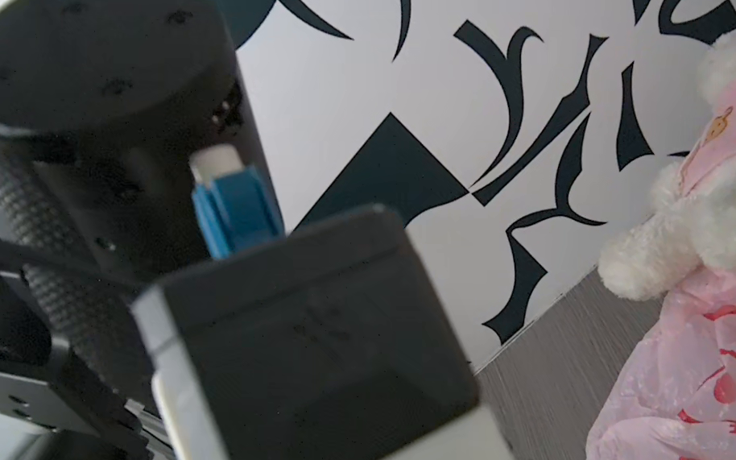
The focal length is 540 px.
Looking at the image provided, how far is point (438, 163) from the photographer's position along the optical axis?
65.8 centimetres

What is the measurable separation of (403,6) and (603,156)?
28.8cm

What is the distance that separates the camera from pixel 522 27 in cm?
59.9

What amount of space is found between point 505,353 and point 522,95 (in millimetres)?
295

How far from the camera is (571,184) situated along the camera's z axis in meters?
0.671

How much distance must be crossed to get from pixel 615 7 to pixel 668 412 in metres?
0.402

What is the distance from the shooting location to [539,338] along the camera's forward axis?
0.649 metres

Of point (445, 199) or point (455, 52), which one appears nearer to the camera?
point (455, 52)

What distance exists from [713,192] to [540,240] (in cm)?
30.9

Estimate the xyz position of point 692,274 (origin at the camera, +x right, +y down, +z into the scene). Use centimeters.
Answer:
(28.8, 3.6, 45.4)

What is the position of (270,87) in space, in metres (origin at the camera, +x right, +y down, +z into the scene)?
(-0.100, -0.135, 0.617)

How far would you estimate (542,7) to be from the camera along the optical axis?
0.592 m

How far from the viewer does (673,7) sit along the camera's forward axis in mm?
592

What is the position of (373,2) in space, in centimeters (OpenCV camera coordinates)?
(0.9, -20.8, 58.7)

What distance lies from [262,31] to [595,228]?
1.484 ft

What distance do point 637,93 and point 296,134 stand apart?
1.288ft

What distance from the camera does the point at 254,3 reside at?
0.585 metres

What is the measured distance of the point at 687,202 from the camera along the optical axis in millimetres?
451

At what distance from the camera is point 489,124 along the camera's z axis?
2.100ft
